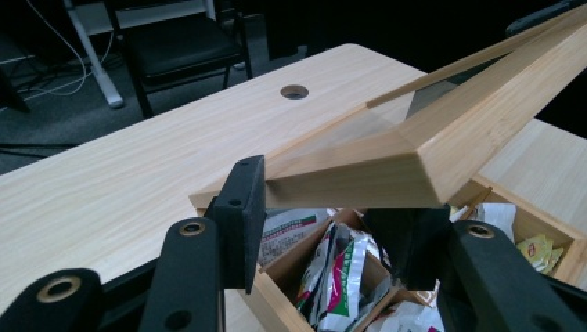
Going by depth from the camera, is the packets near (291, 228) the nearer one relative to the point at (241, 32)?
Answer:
Yes
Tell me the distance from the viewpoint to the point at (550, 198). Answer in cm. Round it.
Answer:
36 cm
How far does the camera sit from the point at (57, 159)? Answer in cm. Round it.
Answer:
40 cm
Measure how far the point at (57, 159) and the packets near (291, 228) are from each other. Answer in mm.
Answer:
354 mm
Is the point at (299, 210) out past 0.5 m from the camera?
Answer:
No
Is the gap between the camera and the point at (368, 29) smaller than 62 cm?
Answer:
No
